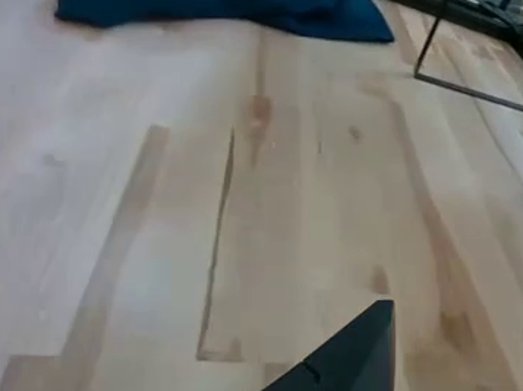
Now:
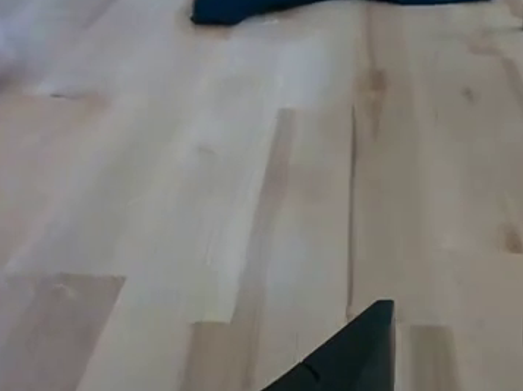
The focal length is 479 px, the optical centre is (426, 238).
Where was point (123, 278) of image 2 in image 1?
out of view
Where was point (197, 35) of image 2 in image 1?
[60, 33]
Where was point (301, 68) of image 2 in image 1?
[180, 85]
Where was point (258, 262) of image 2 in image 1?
[103, 291]
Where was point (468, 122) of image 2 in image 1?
[349, 160]
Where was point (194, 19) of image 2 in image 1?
[58, 15]
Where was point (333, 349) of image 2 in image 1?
on the gripper
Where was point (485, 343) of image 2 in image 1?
hidden
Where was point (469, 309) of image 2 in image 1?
hidden
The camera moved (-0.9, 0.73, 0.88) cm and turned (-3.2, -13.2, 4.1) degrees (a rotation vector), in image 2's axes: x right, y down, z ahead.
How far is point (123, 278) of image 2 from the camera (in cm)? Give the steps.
Match in image 1: out of view, so can't triangulate
Estimated depth ~ 19.4 cm
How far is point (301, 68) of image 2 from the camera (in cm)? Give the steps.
Match in image 1: (180, 85)
Lens distortion: small
Without the rotation = (180, 85) rotated by (3.2, 13.2, -4.1) degrees = (294, 83)
Disparity in y = 83 - 68 = 15 px
Pixels from centre = 83 - 238 = -155 px
Depth = (focal length * move down - pixels from centre * move ahead) / disparity = (479 * 0.73 - (-155) * 0.88) / 15 = (349.67 - (-136.4)) / 15 = 486.07 / 15 = 32.4 cm
